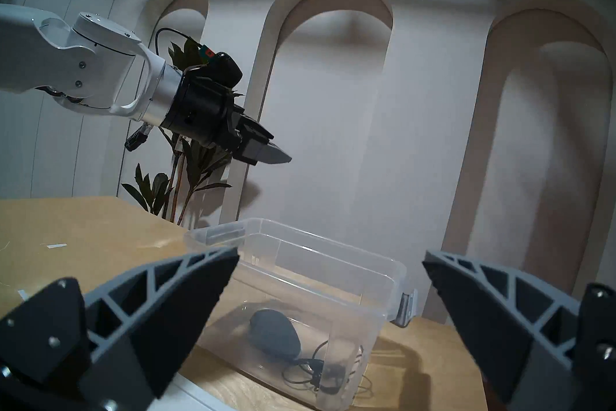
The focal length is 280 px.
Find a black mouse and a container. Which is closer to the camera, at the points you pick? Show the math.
Black mouse: pixel (272, 333), depth ≈ 31.5 cm
Container: pixel (331, 299), depth ≈ 28.1 cm
Depths: 28.1 < 31.5
Closer: container
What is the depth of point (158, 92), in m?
0.289
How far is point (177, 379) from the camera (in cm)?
28.2
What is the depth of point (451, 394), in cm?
36.7
